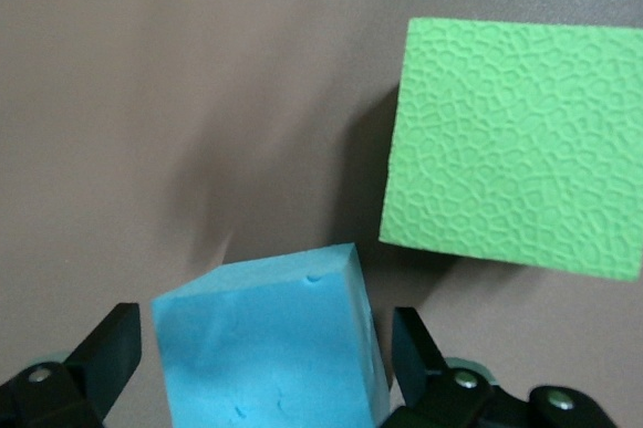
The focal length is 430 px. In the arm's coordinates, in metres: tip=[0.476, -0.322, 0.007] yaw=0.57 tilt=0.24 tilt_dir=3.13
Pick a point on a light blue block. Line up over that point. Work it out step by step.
Light blue block: at (267, 340)
Where the gripper would land: (267, 329)
Offset right in the picture ≈ 0.013 m
Offset up in the picture ≈ 0.013 m, ignoring height (the point only appears below the landing spot because of the viewpoint)
Picture right, in the arm's axes = (cos(yaw), sin(yaw)) = (cos(0.57), sin(0.57)) = (0.842, 0.540)
Picture up, in the arm's axes = (-sin(yaw), cos(yaw)) = (-0.540, 0.842)
Move = offset right × picture right + offset up × picture up = 0.013 × (0.842, 0.540) + 0.013 × (-0.540, 0.842) = (0.004, 0.018) m
New position = tip + move = (0.476, -0.322) + (0.004, 0.018) = (0.480, -0.304) m
Distance to move = √(0.004² + 0.018²) = 0.018 m
Already lined up (within 0.02 m)? 0.018 < 0.02, so yes
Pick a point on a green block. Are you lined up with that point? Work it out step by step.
Green block: at (518, 154)
Where the gripper would land: (267, 329)
Offset right in the picture ≈ 0.079 m
Offset up in the picture ≈ 0.062 m
Picture right, in the arm's axes = (cos(yaw), sin(yaw)) = (cos(0.57), sin(0.57)) = (0.842, 0.540)
Picture up, in the arm's axes = (-sin(yaw), cos(yaw)) = (-0.540, 0.842)
Move = offset right × picture right + offset up × picture up = 0.079 × (0.842, 0.540) + 0.062 × (-0.540, 0.842) = (0.033, 0.095) m
New position = tip + move = (0.476, -0.322) + (0.033, 0.095) = (0.509, -0.227) m
Distance to move = √(0.033² + 0.095²) = 0.101 m
Lined up (within 0.02 m)? 0.101 ≥ 0.02, so no
